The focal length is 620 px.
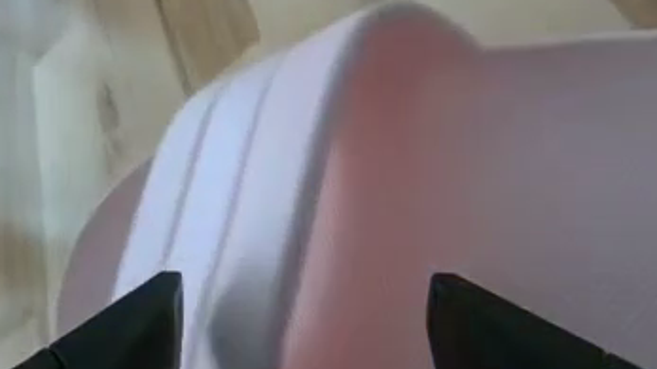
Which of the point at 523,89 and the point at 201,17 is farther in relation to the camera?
the point at 201,17

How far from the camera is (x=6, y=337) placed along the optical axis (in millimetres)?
251

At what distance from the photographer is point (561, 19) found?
0.514ft

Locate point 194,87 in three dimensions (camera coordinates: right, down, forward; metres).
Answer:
(-0.052, -0.037, 0.230)

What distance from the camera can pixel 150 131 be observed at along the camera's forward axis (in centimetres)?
23.7

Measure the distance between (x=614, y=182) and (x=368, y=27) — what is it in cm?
6.0

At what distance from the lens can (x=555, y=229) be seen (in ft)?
0.430

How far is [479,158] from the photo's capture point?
0.440ft

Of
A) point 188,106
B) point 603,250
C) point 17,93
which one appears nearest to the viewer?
point 603,250

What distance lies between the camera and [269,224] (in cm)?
10.5

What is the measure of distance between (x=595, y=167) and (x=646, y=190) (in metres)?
0.010

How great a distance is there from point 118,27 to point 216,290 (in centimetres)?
20.7

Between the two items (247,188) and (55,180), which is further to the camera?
(55,180)

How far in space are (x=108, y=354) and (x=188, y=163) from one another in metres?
0.071

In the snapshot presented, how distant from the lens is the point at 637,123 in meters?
0.130

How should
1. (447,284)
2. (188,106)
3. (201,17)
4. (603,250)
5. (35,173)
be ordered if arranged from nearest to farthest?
1. (447,284)
2. (603,250)
3. (188,106)
4. (201,17)
5. (35,173)

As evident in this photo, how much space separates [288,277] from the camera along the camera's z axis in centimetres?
10.0

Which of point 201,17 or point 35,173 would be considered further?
point 35,173

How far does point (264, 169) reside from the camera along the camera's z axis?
0.368ft

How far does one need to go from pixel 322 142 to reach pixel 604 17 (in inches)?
3.36

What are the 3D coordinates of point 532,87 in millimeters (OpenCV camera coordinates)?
(43, -21, 137)

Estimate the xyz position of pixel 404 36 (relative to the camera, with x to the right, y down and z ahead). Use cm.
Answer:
(1.4, -2.8, 11.8)

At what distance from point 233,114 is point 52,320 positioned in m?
0.157
